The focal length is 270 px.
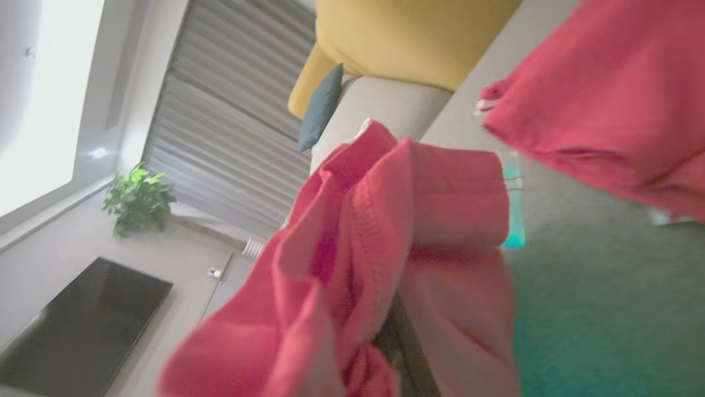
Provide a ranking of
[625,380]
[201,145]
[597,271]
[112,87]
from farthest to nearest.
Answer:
1. [201,145]
2. [112,87]
3. [597,271]
4. [625,380]

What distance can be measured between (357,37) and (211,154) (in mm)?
3638

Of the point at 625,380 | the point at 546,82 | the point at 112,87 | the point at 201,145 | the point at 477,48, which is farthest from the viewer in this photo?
the point at 201,145

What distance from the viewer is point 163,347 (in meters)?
2.299

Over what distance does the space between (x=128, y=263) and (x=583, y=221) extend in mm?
3629

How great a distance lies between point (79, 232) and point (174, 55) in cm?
226.7

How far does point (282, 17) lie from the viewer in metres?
3.080

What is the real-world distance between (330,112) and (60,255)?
2924 millimetres

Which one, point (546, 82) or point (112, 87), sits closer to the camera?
point (546, 82)

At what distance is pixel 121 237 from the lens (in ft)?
9.696

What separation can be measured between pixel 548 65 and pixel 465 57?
1.158ft

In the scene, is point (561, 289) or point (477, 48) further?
point (477, 48)

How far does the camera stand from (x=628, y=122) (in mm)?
108

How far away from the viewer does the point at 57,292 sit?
217.6 centimetres

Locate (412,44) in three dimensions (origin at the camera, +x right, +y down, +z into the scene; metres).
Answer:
(0.101, -0.297, 0.452)

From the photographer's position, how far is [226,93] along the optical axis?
3.398 m

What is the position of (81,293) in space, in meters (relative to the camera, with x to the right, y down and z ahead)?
(-2.325, 0.622, 2.222)

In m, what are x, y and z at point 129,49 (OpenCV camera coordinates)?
(-2.471, -1.889, 2.877)

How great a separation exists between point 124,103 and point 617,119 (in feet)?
14.479

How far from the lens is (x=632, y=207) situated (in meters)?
0.118

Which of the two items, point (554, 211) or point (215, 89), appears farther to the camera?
point (215, 89)

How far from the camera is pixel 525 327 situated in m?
0.136

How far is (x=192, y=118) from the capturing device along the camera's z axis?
3496mm
